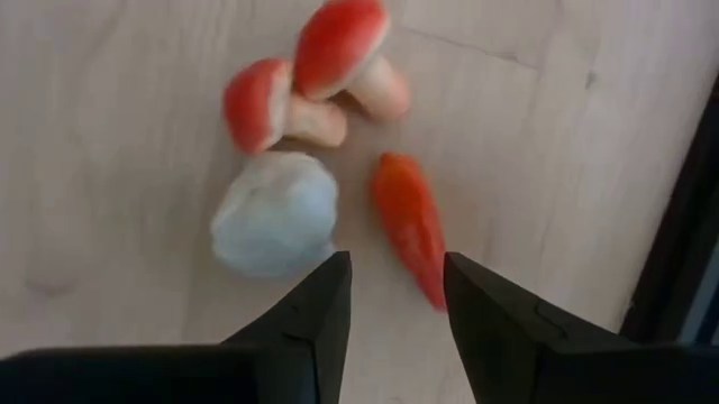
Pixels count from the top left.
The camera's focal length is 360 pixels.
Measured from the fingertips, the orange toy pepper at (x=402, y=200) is 2.0 cm away.
